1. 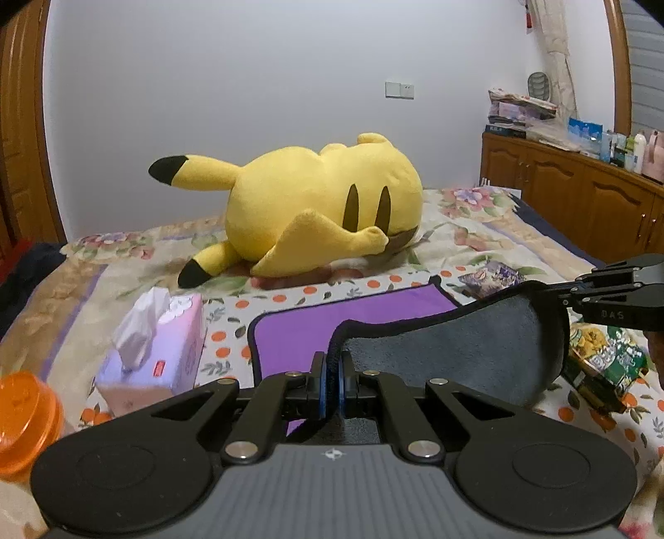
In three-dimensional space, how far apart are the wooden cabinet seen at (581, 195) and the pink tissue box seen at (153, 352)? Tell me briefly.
Looks like 1627 millimetres.
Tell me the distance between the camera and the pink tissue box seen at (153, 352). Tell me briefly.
Looks like 266 millimetres.
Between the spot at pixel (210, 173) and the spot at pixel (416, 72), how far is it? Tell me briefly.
The distance is about 1516 millimetres.
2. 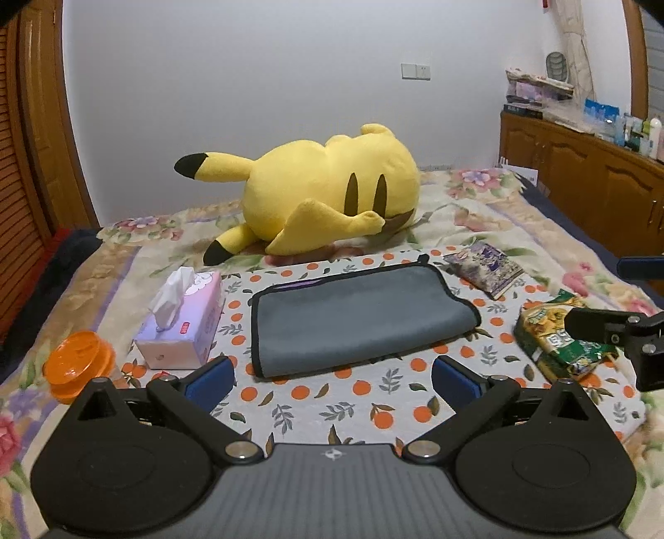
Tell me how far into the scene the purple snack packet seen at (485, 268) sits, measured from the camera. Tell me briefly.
Depth: 478 millimetres.
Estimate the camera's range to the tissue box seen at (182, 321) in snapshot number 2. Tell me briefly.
Estimated at 366 millimetres.
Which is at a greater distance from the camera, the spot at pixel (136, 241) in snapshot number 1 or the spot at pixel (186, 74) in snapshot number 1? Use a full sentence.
The spot at pixel (186, 74) in snapshot number 1 is further away.
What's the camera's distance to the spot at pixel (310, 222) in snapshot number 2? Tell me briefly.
Maybe 544 millimetres.
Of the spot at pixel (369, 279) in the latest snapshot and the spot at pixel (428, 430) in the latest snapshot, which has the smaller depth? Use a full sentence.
That would be the spot at pixel (428, 430) in the latest snapshot.
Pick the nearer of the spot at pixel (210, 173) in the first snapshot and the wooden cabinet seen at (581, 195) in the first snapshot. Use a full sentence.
The spot at pixel (210, 173) in the first snapshot is nearer the lens.
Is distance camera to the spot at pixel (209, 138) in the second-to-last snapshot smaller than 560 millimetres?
no
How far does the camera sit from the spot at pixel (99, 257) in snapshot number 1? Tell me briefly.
Its depth is about 594 millimetres.
